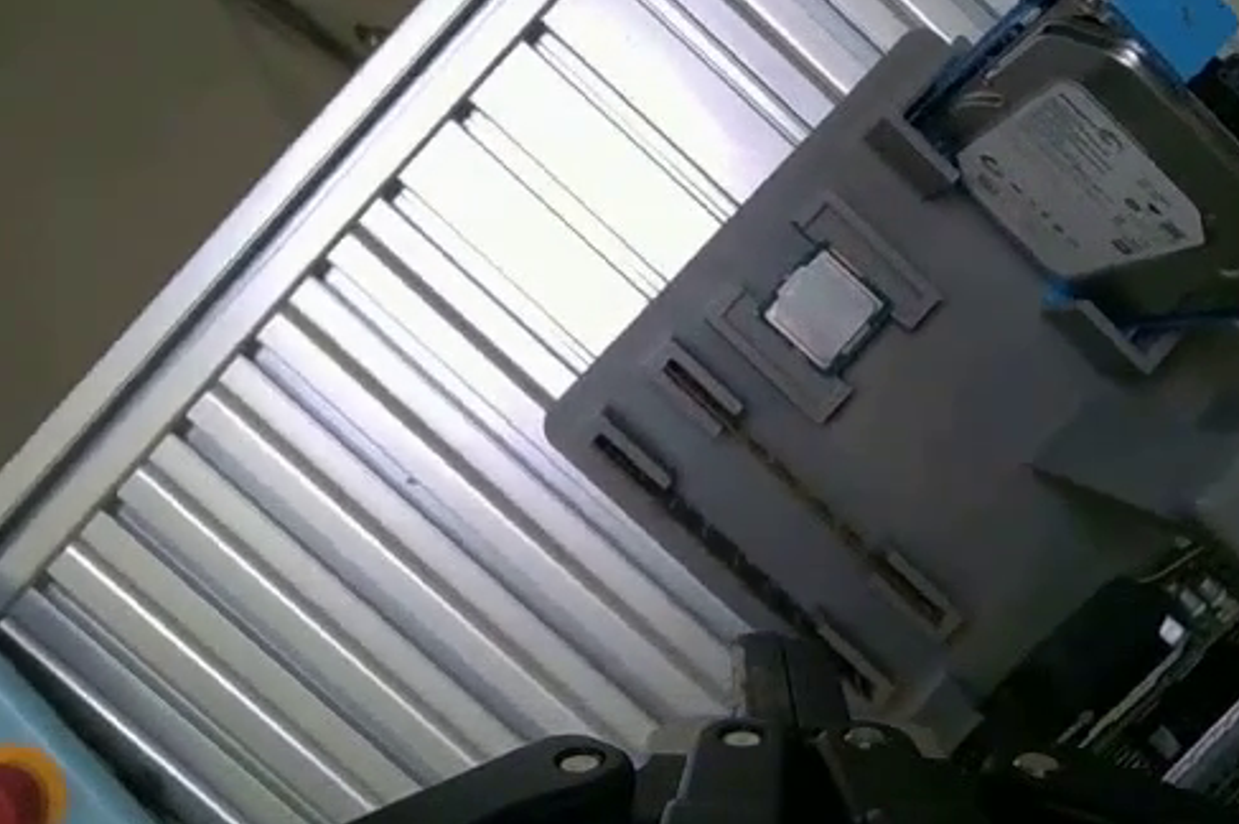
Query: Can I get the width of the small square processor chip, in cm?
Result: 3.5 centimeters.
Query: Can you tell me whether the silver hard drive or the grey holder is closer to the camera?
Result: The silver hard drive.
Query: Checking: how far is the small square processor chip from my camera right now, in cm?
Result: 35.9 centimeters.
